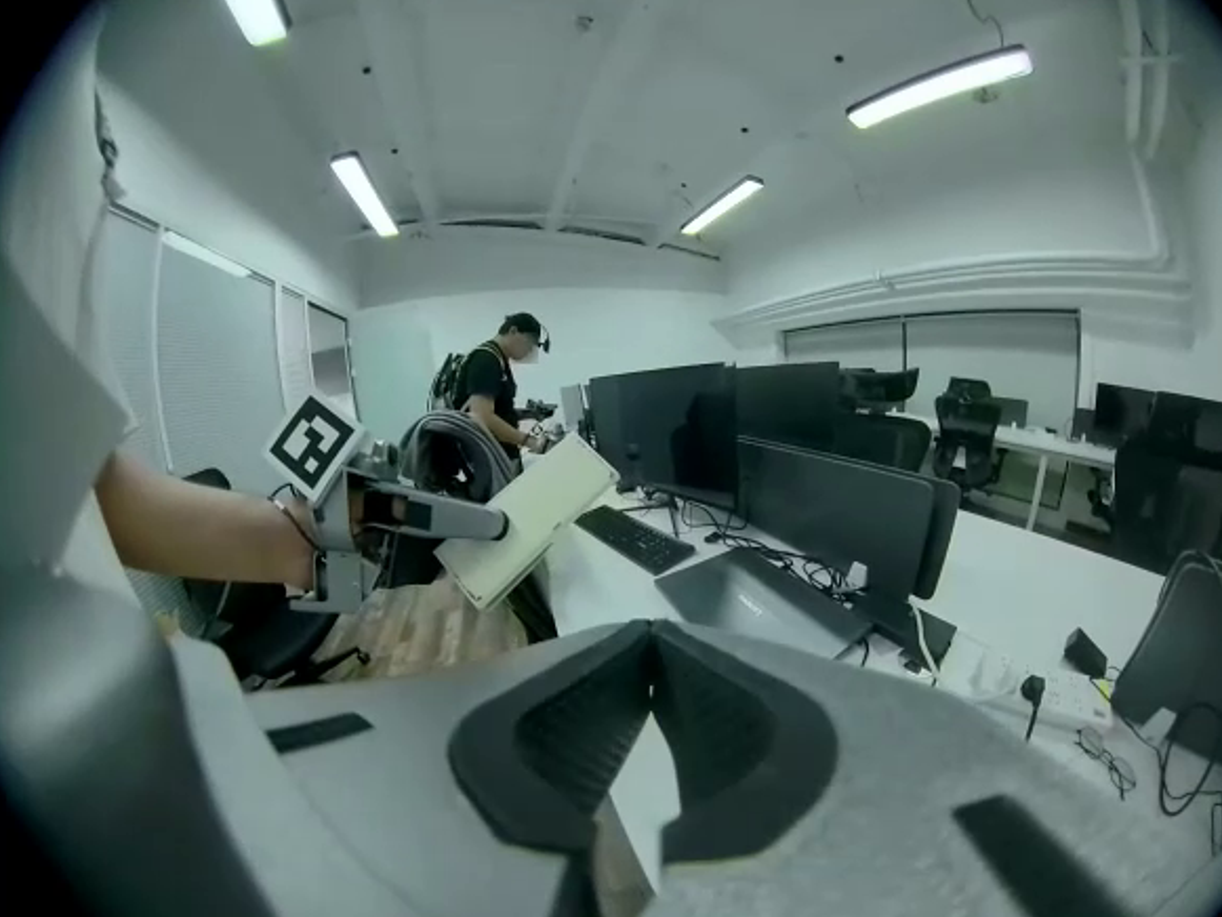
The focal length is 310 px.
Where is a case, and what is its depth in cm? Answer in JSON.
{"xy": [524, 520], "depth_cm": 25.0}
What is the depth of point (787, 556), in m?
0.720
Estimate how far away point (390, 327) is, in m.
3.115
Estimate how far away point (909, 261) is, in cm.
220.6
